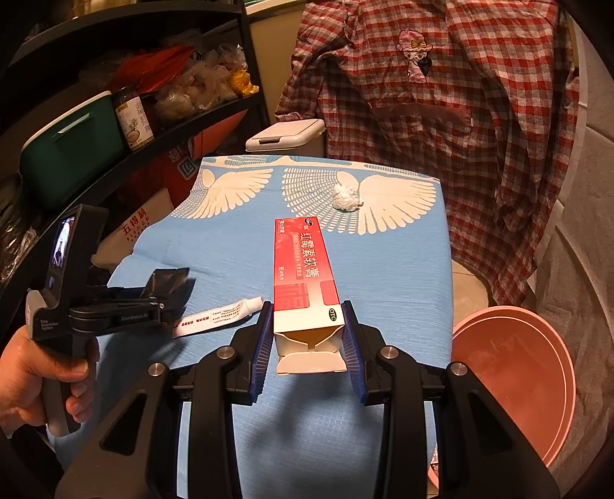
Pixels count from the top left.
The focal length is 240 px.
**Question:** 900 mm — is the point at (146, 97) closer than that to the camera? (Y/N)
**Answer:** Y.

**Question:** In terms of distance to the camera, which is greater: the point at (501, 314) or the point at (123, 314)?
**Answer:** The point at (501, 314).

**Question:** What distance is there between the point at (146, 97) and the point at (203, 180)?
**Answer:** 329 mm.

